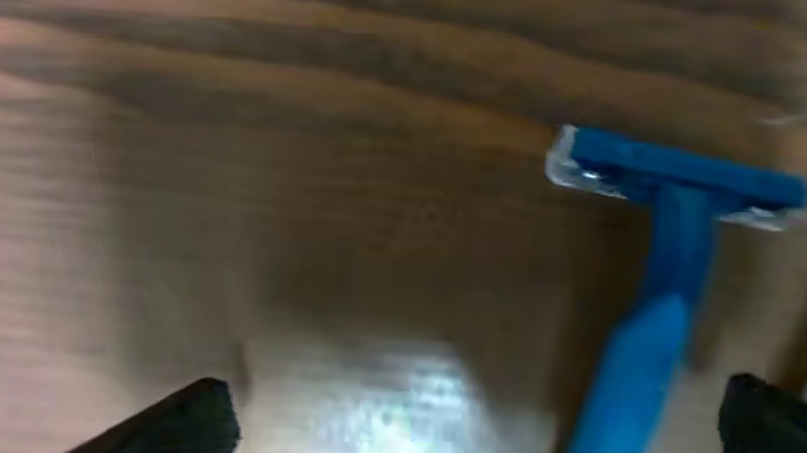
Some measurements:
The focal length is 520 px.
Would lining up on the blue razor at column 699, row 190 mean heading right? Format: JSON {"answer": true}
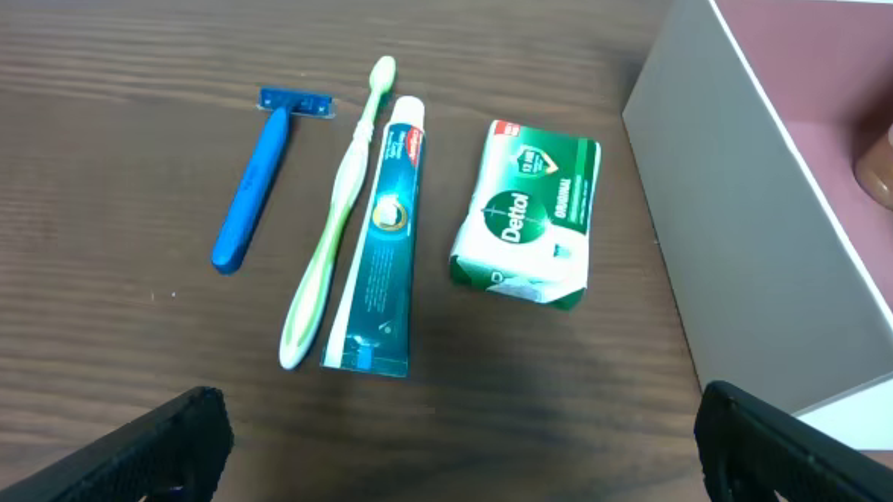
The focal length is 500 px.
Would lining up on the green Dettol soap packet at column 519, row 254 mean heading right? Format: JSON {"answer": true}
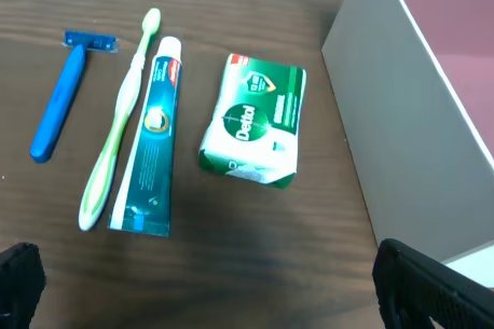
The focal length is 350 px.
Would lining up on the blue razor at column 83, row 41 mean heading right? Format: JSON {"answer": false}
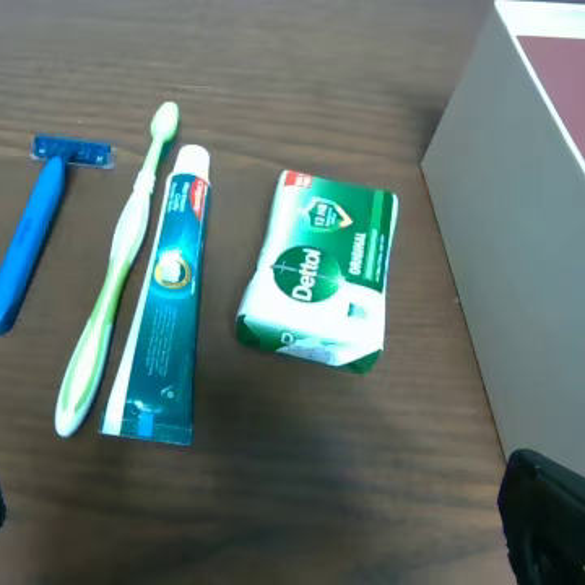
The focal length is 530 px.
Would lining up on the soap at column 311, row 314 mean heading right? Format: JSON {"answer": true}
